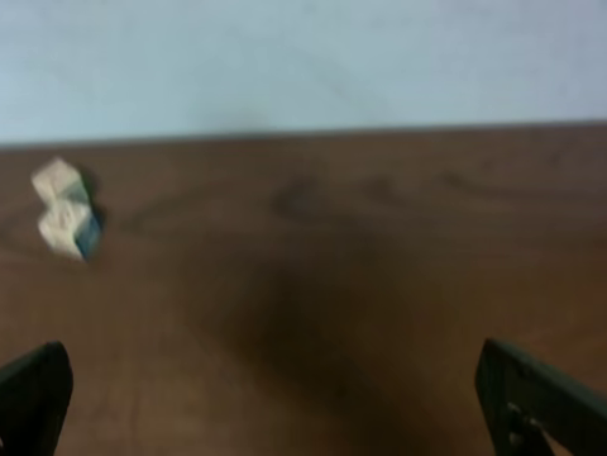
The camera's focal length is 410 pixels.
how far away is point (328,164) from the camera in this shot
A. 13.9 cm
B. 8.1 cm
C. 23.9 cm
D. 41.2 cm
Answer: D
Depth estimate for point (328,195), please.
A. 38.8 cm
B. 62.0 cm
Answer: A
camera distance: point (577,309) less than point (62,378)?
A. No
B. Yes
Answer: A
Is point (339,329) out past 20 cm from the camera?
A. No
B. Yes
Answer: B
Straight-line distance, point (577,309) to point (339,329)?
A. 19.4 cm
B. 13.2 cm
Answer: A
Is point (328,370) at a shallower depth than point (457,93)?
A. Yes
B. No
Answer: A
